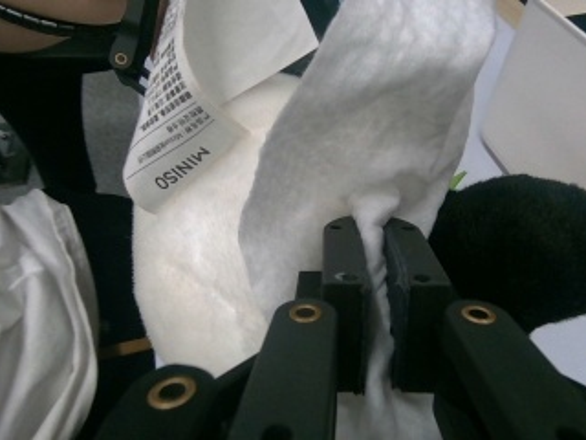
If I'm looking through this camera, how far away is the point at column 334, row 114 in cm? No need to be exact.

9cm

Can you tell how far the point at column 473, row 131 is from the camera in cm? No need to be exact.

41cm

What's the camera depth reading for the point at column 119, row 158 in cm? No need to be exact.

139cm

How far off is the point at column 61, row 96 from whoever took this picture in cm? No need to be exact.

49cm

